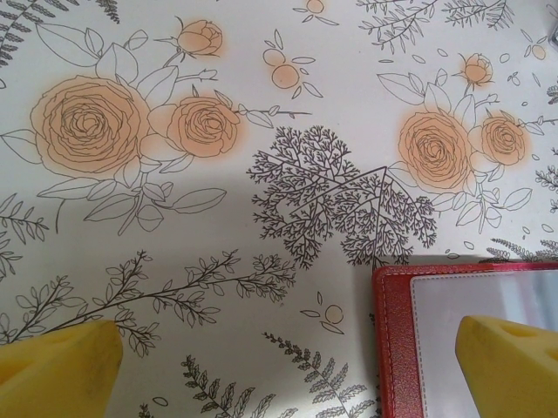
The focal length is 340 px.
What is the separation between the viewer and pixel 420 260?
0.15 metres

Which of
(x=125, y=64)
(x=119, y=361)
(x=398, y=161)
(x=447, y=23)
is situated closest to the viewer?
(x=119, y=361)

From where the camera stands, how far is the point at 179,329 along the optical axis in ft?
0.39

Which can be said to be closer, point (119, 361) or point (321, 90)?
point (119, 361)

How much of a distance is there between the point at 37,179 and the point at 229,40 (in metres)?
0.09

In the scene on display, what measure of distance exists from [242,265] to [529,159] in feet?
0.51

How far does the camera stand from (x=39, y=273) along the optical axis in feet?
0.37

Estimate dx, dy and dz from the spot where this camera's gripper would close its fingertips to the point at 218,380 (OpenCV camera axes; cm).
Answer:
(-2.4, 2.6, 2.5)

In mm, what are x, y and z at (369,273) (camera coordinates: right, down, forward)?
(36, 26, 139)

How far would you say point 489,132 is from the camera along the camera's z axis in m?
0.17

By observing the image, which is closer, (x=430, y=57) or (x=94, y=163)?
(x=94, y=163)

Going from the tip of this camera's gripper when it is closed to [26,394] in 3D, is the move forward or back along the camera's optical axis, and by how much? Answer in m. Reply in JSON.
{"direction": "back", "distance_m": 0.028}

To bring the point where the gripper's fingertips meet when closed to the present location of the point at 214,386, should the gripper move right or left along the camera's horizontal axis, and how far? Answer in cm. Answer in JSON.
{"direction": "left", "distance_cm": 2.5}

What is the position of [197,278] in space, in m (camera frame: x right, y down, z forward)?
(-0.031, 0.025, 0.124)

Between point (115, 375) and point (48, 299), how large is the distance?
0.111ft

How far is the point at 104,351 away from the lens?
101 mm

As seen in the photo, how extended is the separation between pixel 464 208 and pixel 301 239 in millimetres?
81

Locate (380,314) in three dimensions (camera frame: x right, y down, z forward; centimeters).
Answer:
(3.8, 4.1, 13.2)

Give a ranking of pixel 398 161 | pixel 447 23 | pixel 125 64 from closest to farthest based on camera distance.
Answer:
pixel 125 64, pixel 398 161, pixel 447 23

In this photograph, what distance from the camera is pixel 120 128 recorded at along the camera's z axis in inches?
5.04

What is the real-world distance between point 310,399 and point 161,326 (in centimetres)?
6.0

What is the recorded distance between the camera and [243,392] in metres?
0.12

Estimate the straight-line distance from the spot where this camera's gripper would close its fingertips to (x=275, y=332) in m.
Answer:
0.04

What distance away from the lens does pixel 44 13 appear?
0.13 meters

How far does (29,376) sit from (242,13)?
150mm

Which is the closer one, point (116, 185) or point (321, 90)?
point (116, 185)

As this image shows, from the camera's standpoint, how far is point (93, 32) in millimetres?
133
